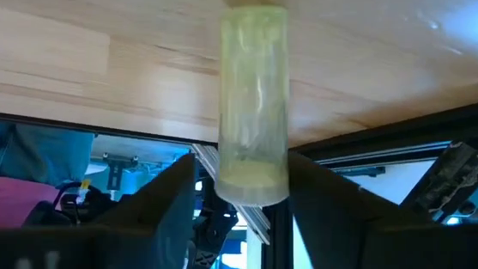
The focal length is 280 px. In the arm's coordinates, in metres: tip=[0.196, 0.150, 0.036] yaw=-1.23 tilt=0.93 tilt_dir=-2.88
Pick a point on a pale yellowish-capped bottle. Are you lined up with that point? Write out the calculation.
Pale yellowish-capped bottle: at (254, 104)
Spot straight below the gripper: (254, 54)
Offset right in the picture ≈ -0.001 m
Offset up in the picture ≈ 0.022 m (measured parallel to the ground, though from here the point appears below the landing spot)
Picture right, in the arm's axes = (cos(yaw), sin(yaw)) = (cos(-1.23), sin(-1.23)) = (0.334, -0.942)
Picture up, in the arm's axes = (-sin(yaw), cos(yaw)) = (0.942, 0.334)
Move = offset right × picture right + offset up × picture up = -0.001 × (0.334, -0.942) + 0.022 × (0.942, 0.334) = (0.020, 0.008) m
Target = tip + move = (0.196, 0.150) + (0.020, 0.008) = (0.216, 0.158) m
Length of the move = √(0.020² + 0.008²) = 0.022 m
Lined up (within 0.02 m)? 0.022 ≥ 0.02, so no
